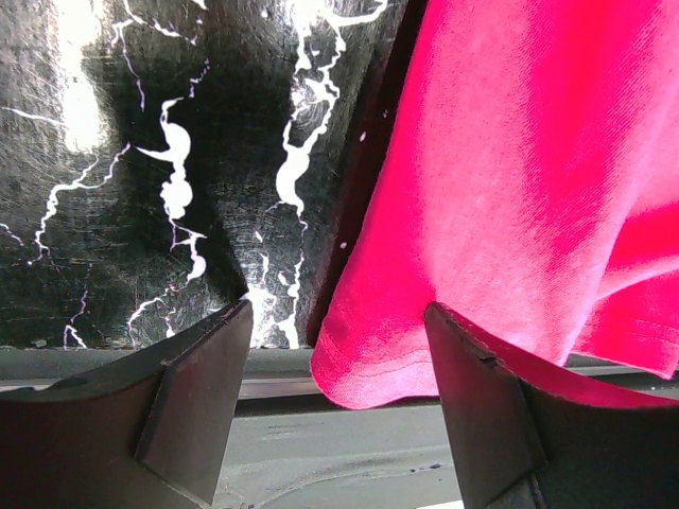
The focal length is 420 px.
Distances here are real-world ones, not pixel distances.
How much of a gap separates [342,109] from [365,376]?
9.1cm

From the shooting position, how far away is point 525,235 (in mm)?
137

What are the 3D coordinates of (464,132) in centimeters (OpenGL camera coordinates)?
(3.4, 3.5, -11.5)

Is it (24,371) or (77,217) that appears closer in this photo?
(77,217)

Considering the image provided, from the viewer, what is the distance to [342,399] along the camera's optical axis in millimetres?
153

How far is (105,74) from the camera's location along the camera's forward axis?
0.320 feet

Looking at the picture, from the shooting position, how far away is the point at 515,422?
7.5 cm

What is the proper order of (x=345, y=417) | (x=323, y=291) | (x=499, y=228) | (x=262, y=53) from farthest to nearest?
(x=345, y=417), (x=323, y=291), (x=499, y=228), (x=262, y=53)

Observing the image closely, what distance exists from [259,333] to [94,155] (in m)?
0.084

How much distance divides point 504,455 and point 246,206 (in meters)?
0.094

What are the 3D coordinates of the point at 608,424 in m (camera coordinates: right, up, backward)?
(0.033, -0.020, -0.050)

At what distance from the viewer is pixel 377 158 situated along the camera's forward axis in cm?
12.9

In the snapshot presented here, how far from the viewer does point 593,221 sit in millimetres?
133

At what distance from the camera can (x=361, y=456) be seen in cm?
23.4

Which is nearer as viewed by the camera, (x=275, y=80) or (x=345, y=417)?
(x=275, y=80)

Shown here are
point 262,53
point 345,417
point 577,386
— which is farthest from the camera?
point 345,417

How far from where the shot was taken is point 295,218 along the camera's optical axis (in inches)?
5.30

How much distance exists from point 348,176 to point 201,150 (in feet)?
0.146

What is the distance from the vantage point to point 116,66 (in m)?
0.097

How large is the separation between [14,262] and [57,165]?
35 mm

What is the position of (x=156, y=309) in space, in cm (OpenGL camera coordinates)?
(-6.3, -1.7, -14.1)

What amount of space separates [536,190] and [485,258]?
2.7 centimetres
